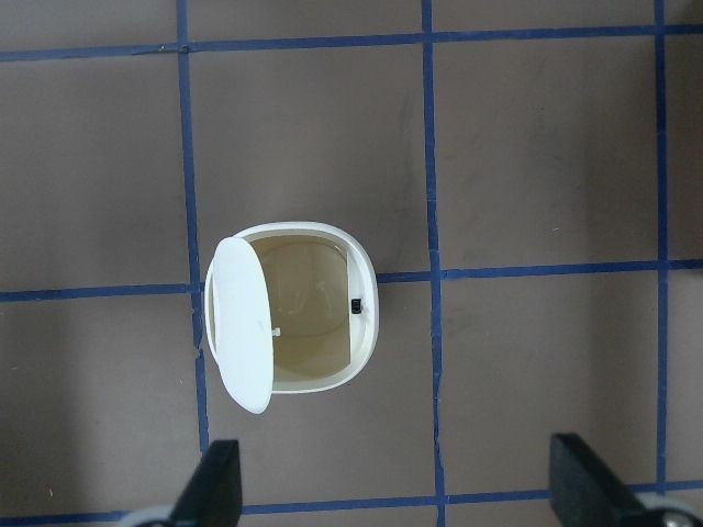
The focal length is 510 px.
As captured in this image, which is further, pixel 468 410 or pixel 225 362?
pixel 468 410

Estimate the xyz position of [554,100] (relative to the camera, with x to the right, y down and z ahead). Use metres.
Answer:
(0.196, -0.160, 0.507)

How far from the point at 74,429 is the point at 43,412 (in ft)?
0.118

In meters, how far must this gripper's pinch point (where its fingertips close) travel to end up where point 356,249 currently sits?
0.230

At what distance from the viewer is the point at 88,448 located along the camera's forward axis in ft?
1.719

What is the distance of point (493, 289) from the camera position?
521mm

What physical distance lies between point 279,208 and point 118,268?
17.3 cm

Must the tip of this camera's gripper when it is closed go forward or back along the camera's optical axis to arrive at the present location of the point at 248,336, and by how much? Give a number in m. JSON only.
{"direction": "forward", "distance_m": 0.194}

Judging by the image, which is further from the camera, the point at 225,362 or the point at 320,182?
the point at 320,182

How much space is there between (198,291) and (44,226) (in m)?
0.164

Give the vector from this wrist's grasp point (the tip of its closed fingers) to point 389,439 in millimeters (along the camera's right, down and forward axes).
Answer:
(22, 128, 370)

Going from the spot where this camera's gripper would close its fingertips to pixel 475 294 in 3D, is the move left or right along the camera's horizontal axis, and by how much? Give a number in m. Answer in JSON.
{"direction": "right", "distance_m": 0.109}

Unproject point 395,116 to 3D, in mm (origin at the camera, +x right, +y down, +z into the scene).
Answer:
(37, -142, 504)

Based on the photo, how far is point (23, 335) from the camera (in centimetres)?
51.1

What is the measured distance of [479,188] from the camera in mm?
512

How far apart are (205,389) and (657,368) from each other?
18.55 inches

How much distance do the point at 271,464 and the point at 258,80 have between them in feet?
1.285

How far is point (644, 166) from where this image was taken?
51.4 centimetres

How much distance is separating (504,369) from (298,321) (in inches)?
8.65

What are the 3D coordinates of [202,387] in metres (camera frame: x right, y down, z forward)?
(-0.160, 0.130, 0.521)

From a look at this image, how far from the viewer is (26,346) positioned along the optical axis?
512mm

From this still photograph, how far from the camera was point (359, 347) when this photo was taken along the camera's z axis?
0.386 metres

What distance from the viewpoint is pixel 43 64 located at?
1.611 ft

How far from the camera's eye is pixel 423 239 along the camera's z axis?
515mm
